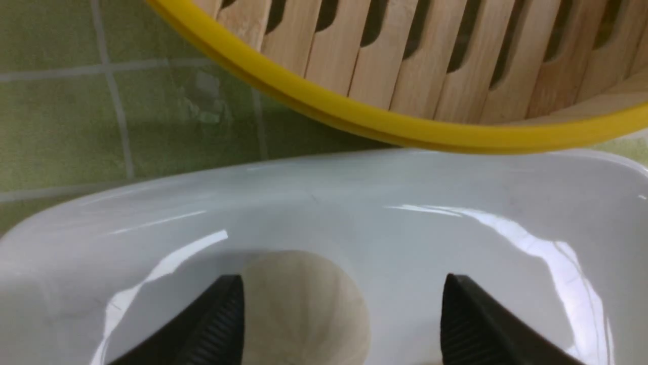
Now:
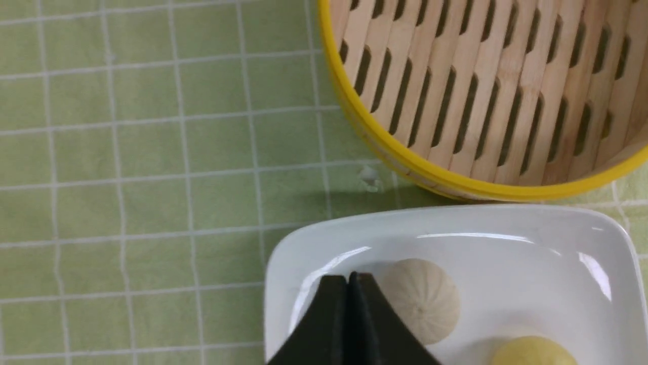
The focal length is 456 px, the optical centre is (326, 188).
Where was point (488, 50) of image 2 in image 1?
out of view
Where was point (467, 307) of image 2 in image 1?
[384, 322]
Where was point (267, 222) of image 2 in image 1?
[5, 187]
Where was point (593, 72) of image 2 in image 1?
out of view
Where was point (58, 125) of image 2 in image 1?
out of view
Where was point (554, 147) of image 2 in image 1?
[558, 31]
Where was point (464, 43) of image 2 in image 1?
out of view
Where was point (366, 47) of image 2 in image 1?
out of view
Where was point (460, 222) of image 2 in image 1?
[375, 182]
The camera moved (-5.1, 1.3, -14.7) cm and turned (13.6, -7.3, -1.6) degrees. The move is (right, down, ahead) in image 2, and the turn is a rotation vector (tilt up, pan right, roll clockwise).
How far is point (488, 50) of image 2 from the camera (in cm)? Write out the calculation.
Same point in image 1: out of view, so can't triangulate
Estimated depth: about 28.8 cm
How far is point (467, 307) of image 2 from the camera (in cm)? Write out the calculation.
Same point in image 1: (384, 322)
Lens distortion: small
Corrected for the turn = (384, 322) rotated by (-13.6, 7.3, 1.6) degrees = (448, 459)
Parallax in y = 459 - 307 = 152 px
Pixels from centre = 459 - 188 = 271 px
Depth = (focal length * move down - pixels from centre * move ahead) / parallax = (456 * 1.3 - 271 * (-14.7)) / 152 = (592.8 - (-3983.7)) / 152 = 4576.5 / 152 = 30.1 cm
